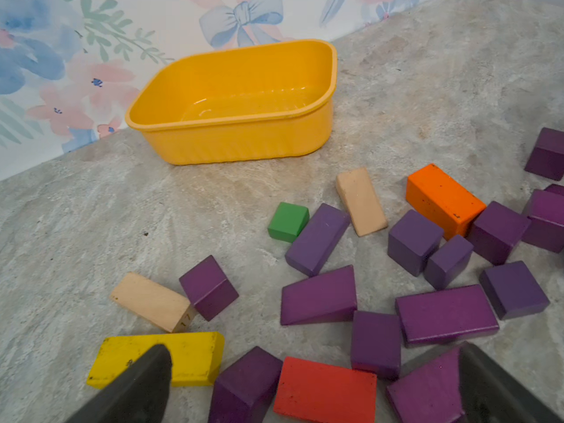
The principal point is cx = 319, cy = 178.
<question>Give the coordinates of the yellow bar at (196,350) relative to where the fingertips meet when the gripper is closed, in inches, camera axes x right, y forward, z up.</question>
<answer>(-3.3, 4.4, -2.2)</answer>
